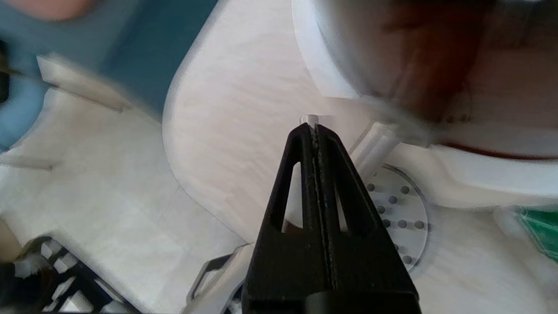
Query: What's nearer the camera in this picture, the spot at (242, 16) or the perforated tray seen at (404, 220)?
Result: the perforated tray seen at (404, 220)
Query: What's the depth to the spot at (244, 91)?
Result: 44.3 cm
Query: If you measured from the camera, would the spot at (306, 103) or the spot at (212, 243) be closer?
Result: the spot at (306, 103)
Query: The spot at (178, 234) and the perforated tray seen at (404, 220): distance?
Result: 128.9 cm
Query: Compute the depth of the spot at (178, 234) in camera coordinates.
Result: 142.2 cm
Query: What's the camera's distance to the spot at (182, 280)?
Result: 137.2 cm
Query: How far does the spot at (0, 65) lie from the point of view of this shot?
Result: 131.5 cm
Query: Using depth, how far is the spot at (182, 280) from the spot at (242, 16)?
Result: 121.6 cm
